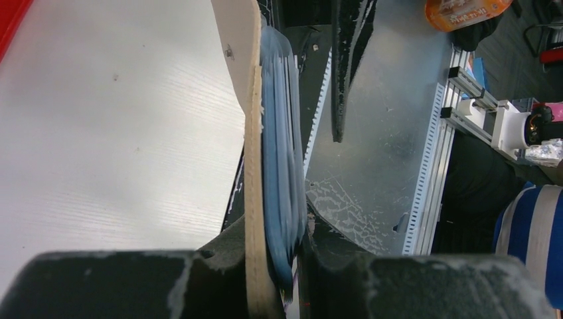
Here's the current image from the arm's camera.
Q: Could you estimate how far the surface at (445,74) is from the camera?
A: 74.7 cm
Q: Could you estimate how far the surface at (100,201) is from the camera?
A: 35.3 cm
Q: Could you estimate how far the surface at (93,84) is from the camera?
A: 34.3 cm
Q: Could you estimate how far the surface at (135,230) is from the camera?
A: 37.6 cm
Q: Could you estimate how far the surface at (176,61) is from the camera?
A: 39.2 cm
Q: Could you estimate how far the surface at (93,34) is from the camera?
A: 34.0 cm
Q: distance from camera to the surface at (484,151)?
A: 81.0 cm
